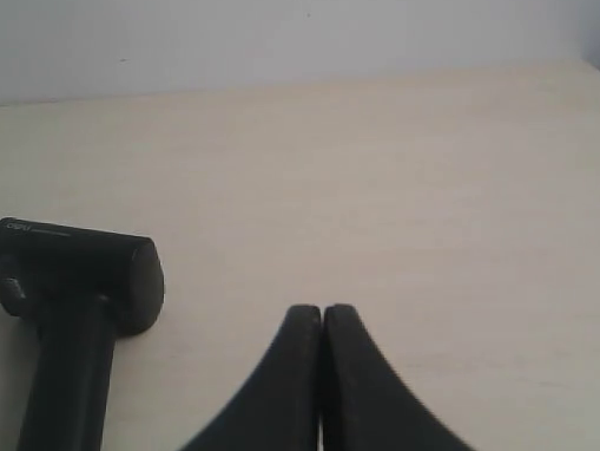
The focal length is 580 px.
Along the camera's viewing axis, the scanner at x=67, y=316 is 33.4 cm out.
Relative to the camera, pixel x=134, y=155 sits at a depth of 57.3 cm.
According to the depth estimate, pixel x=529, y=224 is 45.9 cm from the camera.
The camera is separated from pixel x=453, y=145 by 56.7 cm.
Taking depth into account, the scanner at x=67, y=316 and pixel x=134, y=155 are 26.9 cm apart.
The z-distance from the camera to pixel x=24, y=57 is 64.4 cm.
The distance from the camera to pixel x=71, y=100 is 67.9 cm.
